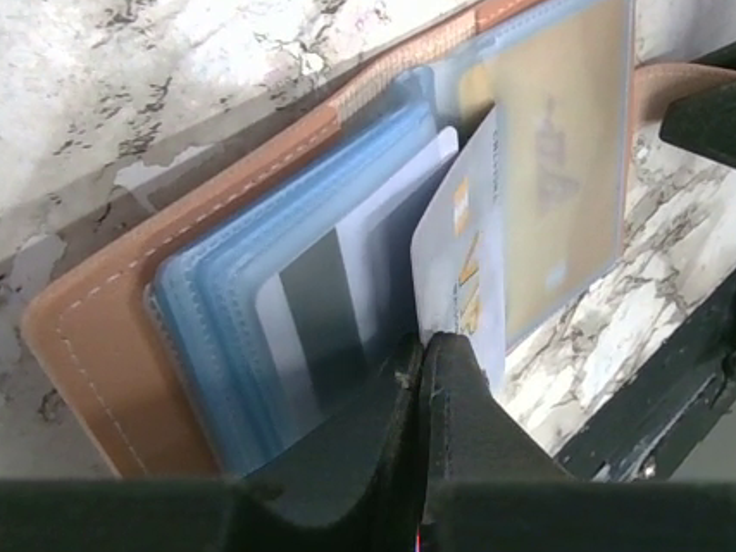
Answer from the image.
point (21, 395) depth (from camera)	12 cm
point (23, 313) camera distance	11 cm
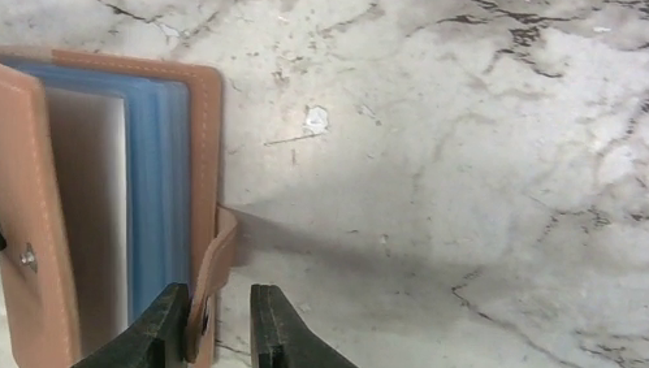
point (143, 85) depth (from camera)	14 cm
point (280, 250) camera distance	17 cm
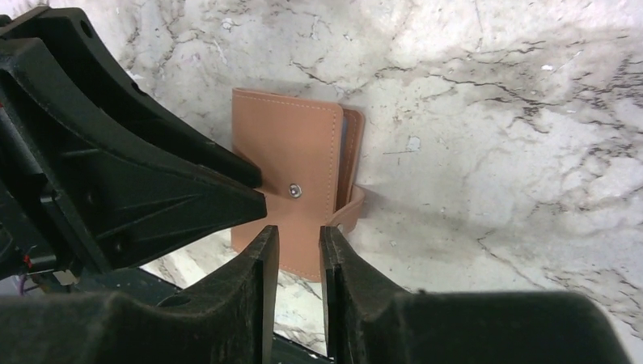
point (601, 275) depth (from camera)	16 cm
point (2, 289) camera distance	47 cm
